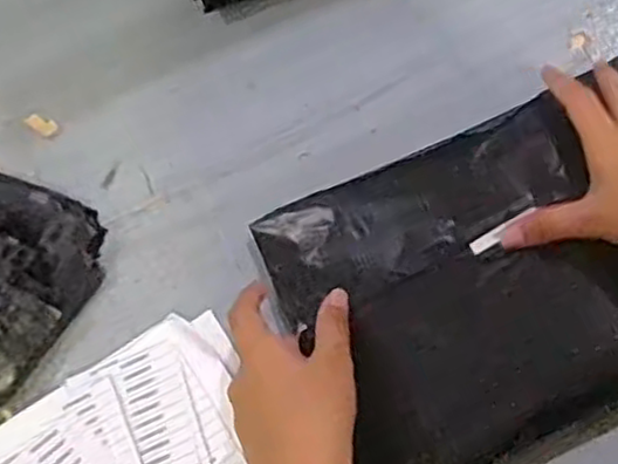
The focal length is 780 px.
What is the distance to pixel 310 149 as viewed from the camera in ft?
1.810

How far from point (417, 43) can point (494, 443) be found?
0.299 meters

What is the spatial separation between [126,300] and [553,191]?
0.906ft

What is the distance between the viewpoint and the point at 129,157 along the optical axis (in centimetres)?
59.0

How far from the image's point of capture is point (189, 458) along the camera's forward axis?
0.470m

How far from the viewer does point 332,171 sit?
0.533 m

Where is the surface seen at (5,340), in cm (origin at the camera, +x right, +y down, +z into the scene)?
(-17.1, 6.4, 51.1)

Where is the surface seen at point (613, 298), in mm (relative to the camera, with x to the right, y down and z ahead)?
(170, 37, 412)

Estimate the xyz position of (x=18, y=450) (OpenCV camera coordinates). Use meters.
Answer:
(-0.160, 0.126, 0.499)

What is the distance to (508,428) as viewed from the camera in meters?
0.418

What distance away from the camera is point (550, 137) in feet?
1.512

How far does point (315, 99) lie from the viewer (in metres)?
0.574

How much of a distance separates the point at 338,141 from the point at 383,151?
0.119 ft

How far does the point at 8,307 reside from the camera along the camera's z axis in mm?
513

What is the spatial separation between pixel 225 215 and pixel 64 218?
0.327 ft

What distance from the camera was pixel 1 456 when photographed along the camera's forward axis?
498 millimetres
